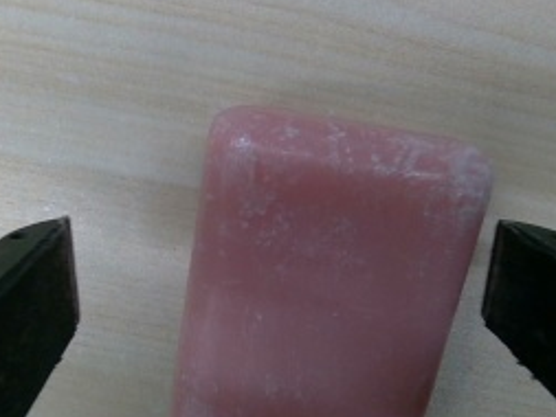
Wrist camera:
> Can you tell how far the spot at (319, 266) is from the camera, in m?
about 0.091 m
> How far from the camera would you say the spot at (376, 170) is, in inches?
about 3.4 in
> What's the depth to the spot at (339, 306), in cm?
about 9.3 cm
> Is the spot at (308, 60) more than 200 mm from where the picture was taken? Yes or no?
no
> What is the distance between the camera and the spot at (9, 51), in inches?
about 4.4 in
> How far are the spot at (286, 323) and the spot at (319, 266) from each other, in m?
about 0.014 m
